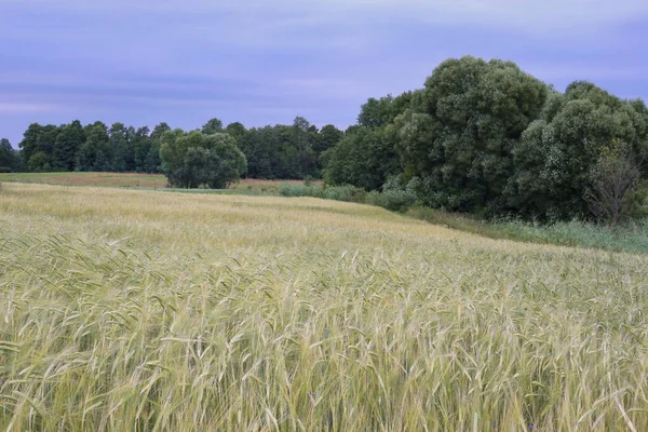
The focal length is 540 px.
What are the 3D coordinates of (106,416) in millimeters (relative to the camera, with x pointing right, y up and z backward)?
(-926, -852, -2297)

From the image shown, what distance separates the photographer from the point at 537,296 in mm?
5262

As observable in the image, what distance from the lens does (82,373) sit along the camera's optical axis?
2.56 meters

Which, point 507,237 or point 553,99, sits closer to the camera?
point 507,237

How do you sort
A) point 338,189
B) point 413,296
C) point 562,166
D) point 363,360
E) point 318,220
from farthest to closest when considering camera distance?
point 338,189, point 562,166, point 318,220, point 413,296, point 363,360

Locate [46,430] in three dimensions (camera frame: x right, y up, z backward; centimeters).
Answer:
(-118, -91, -230)

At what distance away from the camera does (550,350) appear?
3.19 meters

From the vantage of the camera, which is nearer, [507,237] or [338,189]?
[507,237]

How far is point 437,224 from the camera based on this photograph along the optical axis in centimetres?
2839

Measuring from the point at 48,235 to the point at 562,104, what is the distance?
32.0 meters

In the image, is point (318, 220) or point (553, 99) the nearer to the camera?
point (318, 220)

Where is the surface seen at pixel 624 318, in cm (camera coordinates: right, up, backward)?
(258, -88, -464)

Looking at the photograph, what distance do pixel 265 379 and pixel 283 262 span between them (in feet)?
9.59

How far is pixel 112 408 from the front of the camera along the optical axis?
2.22 m

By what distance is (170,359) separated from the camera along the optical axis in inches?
99.2

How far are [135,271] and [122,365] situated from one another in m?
1.80

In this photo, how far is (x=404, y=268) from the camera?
5.82 meters

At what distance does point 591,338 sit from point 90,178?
7473 centimetres

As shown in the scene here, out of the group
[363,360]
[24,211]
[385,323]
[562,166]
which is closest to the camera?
[363,360]

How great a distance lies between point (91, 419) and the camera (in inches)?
95.6

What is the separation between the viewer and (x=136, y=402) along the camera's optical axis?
2.38 metres

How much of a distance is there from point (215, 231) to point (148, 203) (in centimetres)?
985

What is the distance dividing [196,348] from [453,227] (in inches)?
1021
